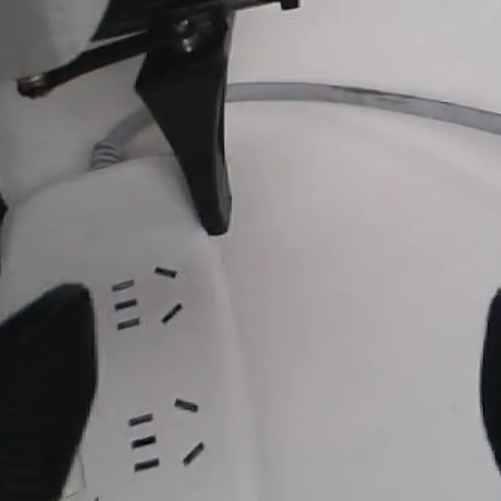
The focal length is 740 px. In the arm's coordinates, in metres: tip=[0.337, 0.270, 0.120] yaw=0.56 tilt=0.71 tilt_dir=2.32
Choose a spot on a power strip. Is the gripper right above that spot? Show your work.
Power strip: pixel (159, 486)
Spot straight below the gripper: (335, 406)
Error right in the picture ≈ -0.050 m
Error up in the picture ≈ -0.024 m
Picture right, in the arm's axes = (cos(yaw), sin(yaw)) = (cos(0.56), sin(0.56)) = (0.847, 0.531)
Picture up, in the arm's axes = (-sin(yaw), cos(yaw)) = (-0.531, 0.847)
Move = error right * picture right + error up * picture up = -0.050 * (0.847, 0.531) + (-0.024) * (-0.531, 0.847) = (-0.030, -0.047) m
Target = tip + move = (0.337, 0.270) + (-0.030, -0.047) = (0.307, 0.223) m
Distance to move = sqrt((-0.030)^2 + (-0.047)^2) = 0.056 m
Lined up (within 0.02 m)? 0.056 >= 0.02, so no
